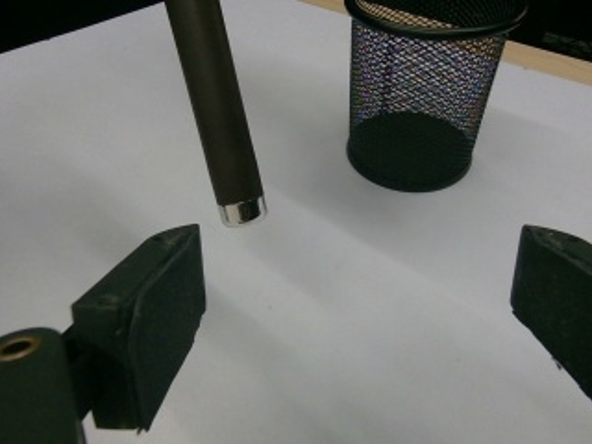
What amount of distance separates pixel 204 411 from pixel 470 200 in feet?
0.595

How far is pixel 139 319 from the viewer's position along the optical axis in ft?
0.216

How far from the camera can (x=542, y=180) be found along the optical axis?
24.2 cm

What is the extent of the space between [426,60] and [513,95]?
171 millimetres

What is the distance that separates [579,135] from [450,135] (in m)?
0.125

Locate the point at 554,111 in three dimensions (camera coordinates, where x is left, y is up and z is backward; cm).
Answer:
(-19.6, 8.4, -29.1)

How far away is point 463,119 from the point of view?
0.697 ft

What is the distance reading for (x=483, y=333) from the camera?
177 mm

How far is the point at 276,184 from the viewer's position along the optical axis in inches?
10.09

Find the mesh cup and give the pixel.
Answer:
(422, 102)

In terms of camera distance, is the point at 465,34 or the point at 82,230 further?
the point at 82,230

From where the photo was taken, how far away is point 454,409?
156 mm

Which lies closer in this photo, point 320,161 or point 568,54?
point 320,161

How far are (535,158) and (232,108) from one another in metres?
0.213

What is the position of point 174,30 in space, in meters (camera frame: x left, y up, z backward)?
(0.040, 0.064, -0.136)

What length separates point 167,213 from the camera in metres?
0.245

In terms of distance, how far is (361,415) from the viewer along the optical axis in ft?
0.519

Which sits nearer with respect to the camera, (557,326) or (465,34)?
(557,326)
